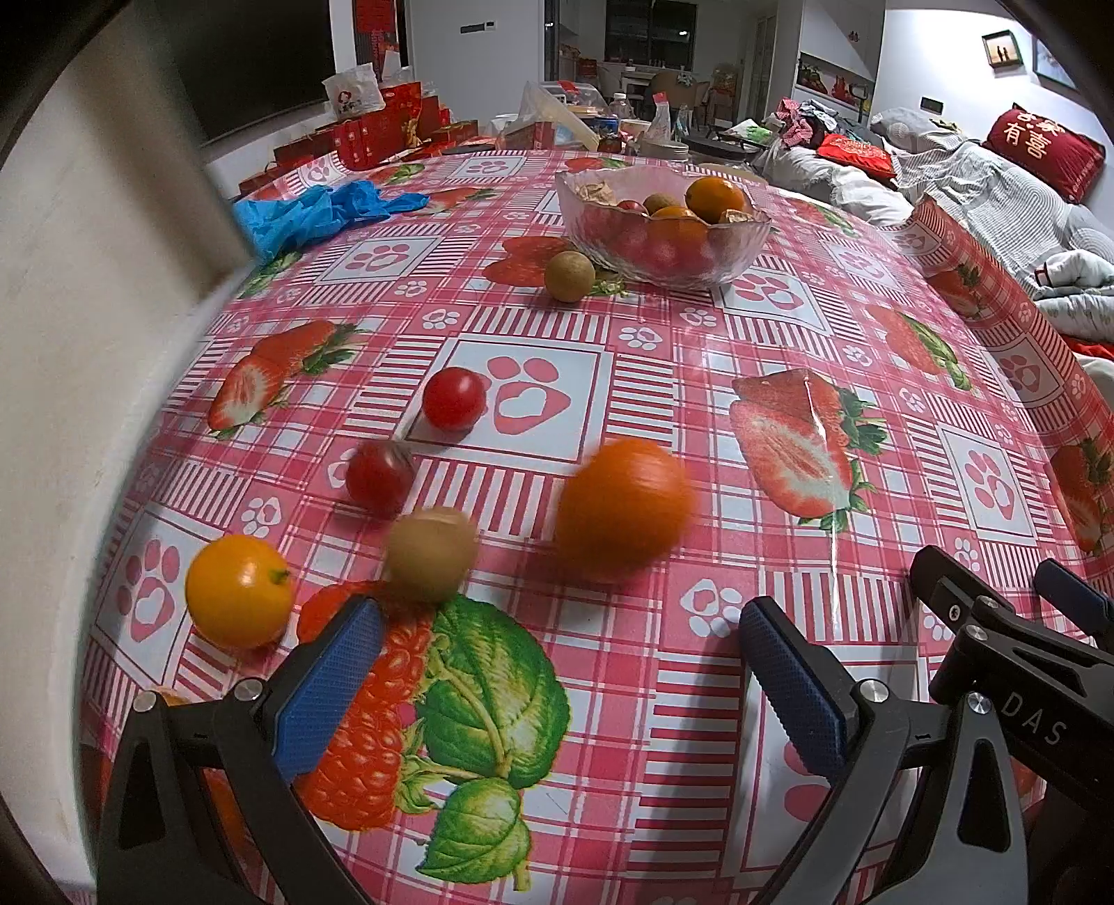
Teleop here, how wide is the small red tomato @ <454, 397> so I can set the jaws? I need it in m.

I'd estimate 0.022 m.

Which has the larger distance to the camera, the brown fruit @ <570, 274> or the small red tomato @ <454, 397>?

The brown fruit is more distant.

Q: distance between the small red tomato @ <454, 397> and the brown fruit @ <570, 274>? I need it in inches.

Straight line: 3.7 in.

